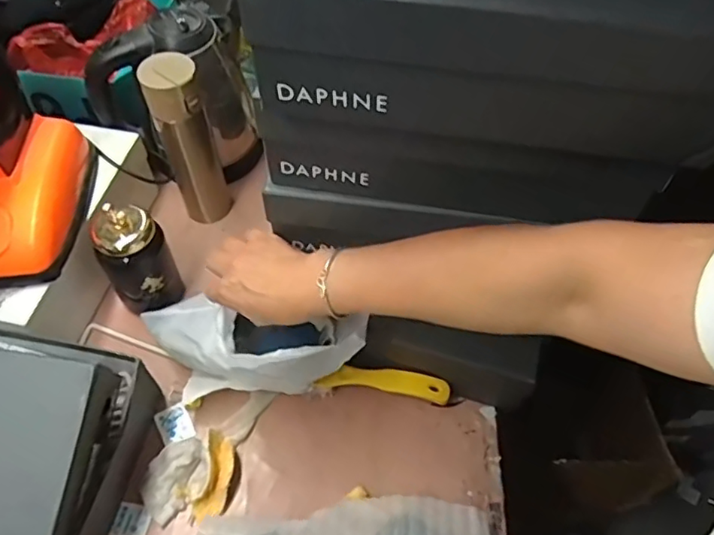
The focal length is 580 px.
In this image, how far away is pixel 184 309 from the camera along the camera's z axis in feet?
2.226

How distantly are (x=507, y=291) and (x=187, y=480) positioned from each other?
1.382 ft

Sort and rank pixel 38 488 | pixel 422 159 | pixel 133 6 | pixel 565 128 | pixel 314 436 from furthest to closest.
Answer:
1. pixel 133 6
2. pixel 314 436
3. pixel 38 488
4. pixel 422 159
5. pixel 565 128

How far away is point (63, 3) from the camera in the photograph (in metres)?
0.854

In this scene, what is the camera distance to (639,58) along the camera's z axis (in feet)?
1.027

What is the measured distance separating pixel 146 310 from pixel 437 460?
392 millimetres

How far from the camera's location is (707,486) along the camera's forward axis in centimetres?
124.6

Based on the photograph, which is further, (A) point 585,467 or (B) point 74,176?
(A) point 585,467

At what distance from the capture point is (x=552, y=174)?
410 mm

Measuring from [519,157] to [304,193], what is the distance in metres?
0.180

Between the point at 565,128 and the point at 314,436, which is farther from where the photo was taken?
the point at 314,436

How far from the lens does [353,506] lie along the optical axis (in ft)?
1.873

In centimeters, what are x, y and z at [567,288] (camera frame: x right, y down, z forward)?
(13.1, 1.3, 36.4)

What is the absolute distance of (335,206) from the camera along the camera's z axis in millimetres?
492

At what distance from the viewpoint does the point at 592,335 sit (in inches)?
14.62

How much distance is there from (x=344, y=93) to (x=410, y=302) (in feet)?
0.518

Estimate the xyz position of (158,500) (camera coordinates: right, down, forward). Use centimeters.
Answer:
(-20.6, 24.2, 60.7)

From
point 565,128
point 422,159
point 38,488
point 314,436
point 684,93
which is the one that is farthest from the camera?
point 314,436

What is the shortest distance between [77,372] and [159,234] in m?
0.210

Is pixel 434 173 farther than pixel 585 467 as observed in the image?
No

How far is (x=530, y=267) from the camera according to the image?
0.375 meters

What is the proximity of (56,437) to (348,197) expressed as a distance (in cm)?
32.4

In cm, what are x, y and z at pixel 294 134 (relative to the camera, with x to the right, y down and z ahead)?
(-4.6, -9.8, 43.1)
